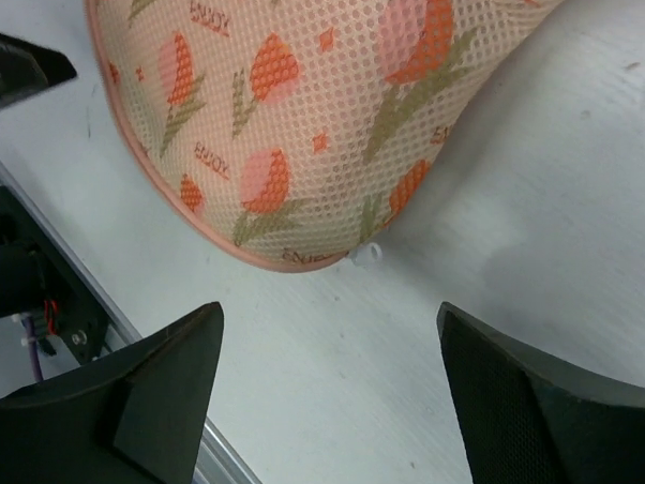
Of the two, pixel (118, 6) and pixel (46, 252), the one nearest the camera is pixel (118, 6).
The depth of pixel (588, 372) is 0.085m.
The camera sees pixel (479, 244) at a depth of 0.174m.
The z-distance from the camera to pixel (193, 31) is 0.160m.
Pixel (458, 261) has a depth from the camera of 0.181m.
